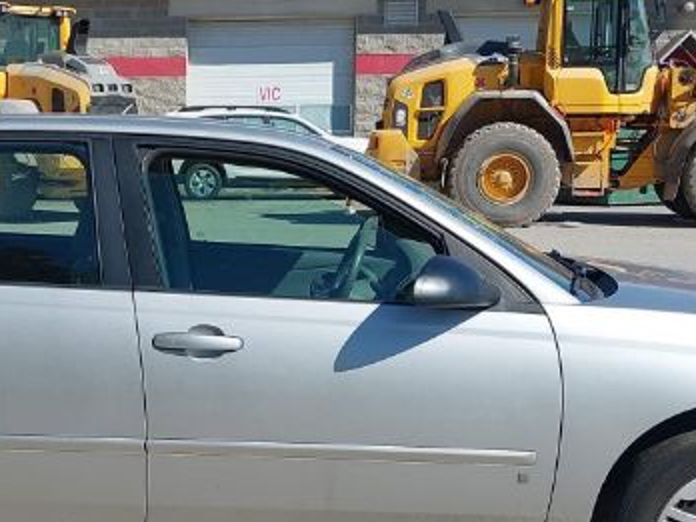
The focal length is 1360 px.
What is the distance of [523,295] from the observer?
409 cm

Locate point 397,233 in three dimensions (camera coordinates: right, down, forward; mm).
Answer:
(146, -84, 4237)

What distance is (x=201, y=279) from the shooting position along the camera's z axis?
4.10 meters

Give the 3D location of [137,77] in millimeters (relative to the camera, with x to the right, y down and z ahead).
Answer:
(-4827, -4208, 31084)

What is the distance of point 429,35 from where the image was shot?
3105cm

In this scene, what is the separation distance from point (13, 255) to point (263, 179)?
840mm

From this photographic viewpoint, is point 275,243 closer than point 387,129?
Yes

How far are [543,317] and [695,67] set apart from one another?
17452mm

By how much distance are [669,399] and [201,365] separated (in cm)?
135

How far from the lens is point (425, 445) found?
3970 mm

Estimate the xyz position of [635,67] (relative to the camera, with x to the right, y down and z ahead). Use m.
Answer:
(3.89, -2.63, 19.49)

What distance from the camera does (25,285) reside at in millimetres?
4005

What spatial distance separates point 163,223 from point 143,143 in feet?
0.84

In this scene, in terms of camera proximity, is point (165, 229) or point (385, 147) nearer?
point (165, 229)

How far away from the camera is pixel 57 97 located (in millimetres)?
20824

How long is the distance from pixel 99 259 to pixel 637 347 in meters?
1.59

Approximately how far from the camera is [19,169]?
4.20 metres

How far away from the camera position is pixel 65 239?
407cm

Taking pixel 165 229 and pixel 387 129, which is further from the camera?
pixel 387 129

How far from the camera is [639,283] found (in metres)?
4.61

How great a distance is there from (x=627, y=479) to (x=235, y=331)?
123 centimetres
